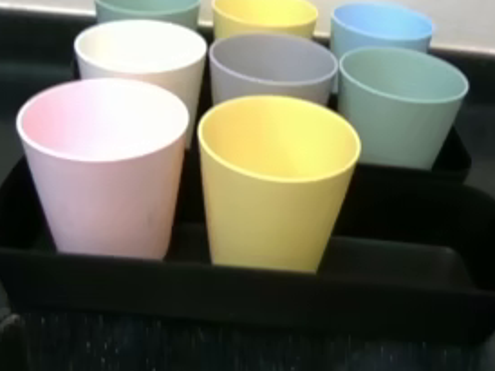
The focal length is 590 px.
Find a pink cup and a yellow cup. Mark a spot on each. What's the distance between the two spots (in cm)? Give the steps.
Pink cup: pixel (103, 123), depth ≈ 29.9 cm
Yellow cup: pixel (277, 142), depth ≈ 30.4 cm
Offset in the image plane ≈ 8.9 cm
Depth offset = 30.4 − 29.9 = 0.5 cm
Distance = √(offset in the image plane² + depth offset²) = √(8.9² + 0.5²) = 8.9 cm
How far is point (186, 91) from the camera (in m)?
0.346
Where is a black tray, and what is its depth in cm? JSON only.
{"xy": [441, 268], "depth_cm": 33.9}
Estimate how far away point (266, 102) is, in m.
0.295
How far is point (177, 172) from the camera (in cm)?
27.9
